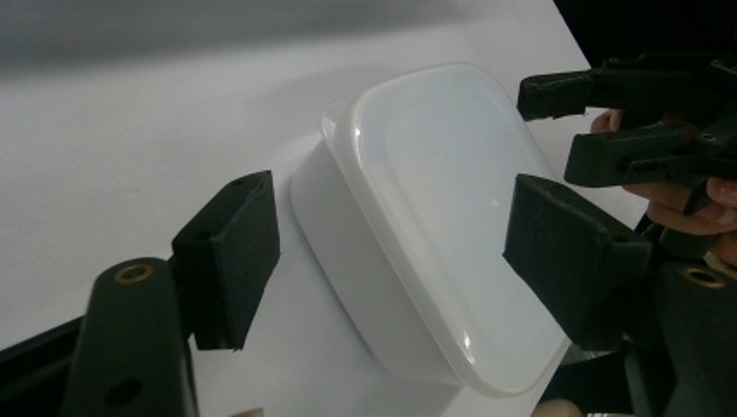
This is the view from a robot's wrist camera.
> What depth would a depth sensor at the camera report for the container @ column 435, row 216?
13.3 cm.
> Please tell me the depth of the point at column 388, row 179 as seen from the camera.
12.6 cm.
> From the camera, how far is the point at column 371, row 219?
12.6 cm.
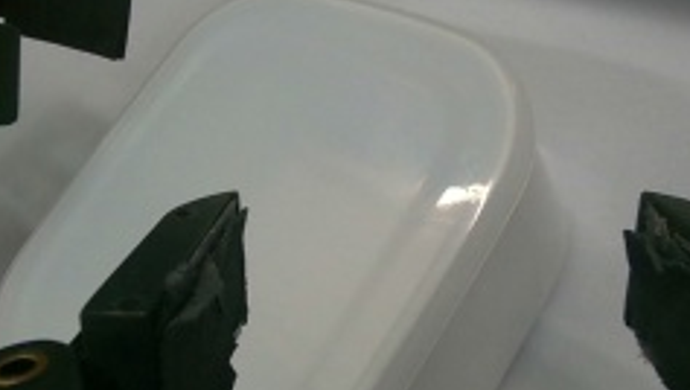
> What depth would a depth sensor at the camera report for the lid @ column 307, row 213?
13.0 cm.
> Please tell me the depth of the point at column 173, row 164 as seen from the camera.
15.9 cm.
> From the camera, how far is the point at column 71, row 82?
33.0 cm.
